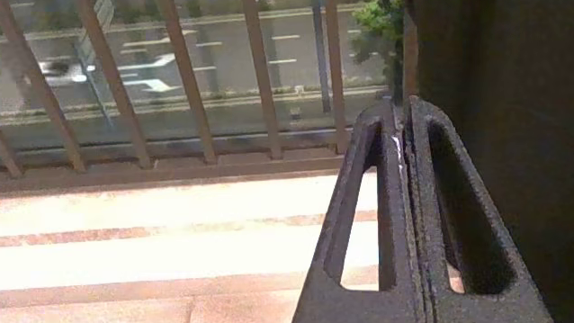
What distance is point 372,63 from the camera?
39.95 inches

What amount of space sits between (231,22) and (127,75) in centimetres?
21.2

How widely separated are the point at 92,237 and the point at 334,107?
516 millimetres

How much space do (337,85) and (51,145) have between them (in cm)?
55.7

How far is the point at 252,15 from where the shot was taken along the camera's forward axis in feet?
3.07

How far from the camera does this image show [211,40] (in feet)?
3.23

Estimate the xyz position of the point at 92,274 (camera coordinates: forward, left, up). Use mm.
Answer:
(1289, 395, -232)

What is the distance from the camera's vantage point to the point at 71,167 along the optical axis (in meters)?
1.18

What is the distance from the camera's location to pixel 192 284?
4.265 feet

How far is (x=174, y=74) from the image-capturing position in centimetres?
103.3

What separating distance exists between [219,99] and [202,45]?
12.0 centimetres

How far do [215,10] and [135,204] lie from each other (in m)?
0.43

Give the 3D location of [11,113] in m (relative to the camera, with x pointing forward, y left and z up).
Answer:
(1.117, 0.486, 0.088)

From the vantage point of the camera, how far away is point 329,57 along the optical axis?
0.99 m

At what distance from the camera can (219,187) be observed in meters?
1.17

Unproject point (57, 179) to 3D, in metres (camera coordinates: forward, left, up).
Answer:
(1.176, 0.427, -0.031)

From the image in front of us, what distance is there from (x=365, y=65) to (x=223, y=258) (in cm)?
50.8

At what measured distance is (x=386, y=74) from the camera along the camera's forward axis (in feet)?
3.39
